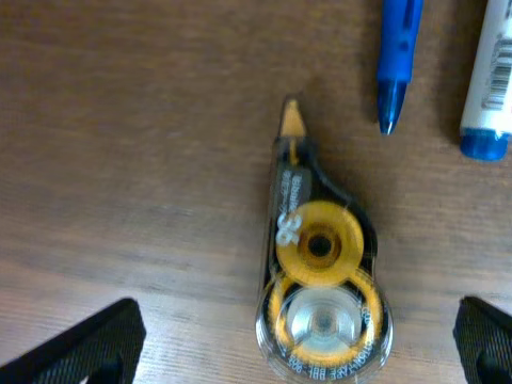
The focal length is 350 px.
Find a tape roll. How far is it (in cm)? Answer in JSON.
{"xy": [320, 249], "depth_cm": 11.5}
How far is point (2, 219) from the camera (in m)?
0.144
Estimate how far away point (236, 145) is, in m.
0.129
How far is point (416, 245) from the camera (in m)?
0.126
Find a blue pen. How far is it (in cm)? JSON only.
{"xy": [401, 20], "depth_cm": 10.7}
